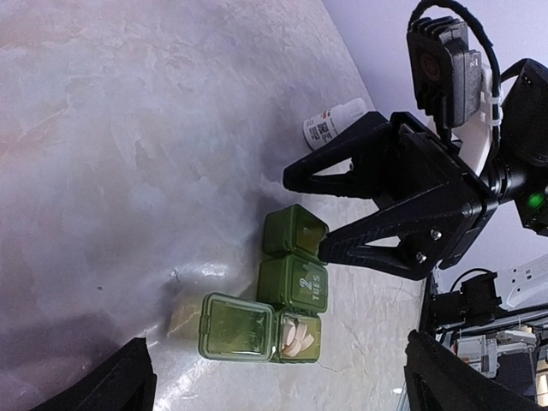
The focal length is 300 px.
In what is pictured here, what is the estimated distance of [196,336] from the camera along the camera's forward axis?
12.6cm

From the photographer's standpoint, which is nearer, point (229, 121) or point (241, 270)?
point (241, 270)

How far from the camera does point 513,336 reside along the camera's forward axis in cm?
94.4

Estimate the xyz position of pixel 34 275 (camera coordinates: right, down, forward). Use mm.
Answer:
(-83, 24, 79)

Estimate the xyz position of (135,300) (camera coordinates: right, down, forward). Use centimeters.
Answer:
(-5.6, 3.8, 10.9)

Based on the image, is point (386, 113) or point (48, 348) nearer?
point (48, 348)

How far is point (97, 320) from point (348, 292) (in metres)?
0.214

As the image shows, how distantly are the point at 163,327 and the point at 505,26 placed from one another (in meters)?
0.739

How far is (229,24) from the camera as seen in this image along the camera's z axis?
0.218 meters

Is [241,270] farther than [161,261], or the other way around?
[241,270]

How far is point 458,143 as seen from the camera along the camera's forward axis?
162 millimetres

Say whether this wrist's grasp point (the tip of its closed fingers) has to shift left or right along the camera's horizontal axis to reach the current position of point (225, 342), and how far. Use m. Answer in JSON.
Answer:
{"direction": "left", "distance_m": 0.022}

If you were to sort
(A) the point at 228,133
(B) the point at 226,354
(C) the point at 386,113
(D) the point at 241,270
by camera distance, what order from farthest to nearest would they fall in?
(C) the point at 386,113, (A) the point at 228,133, (D) the point at 241,270, (B) the point at 226,354

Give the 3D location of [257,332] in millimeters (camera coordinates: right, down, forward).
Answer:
(-8, 59, 133)

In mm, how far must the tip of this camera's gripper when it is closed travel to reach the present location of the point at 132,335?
58

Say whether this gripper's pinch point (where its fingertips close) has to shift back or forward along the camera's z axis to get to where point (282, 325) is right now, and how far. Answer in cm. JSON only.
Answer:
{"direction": "forward", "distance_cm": 4.9}

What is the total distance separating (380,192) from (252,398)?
16.1 centimetres

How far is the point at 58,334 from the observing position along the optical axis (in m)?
0.080

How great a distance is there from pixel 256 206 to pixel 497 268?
2.440 feet

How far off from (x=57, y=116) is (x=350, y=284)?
254mm

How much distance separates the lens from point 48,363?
7.3cm

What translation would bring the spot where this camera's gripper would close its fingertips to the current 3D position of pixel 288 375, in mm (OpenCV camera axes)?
(7, 54, 73)

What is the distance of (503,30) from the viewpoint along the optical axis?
0.424 meters

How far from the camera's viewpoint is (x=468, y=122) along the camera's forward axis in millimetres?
146

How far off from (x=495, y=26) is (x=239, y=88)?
0.606 m

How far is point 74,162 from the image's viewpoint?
10.1 centimetres

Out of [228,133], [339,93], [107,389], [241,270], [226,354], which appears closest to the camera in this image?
[107,389]
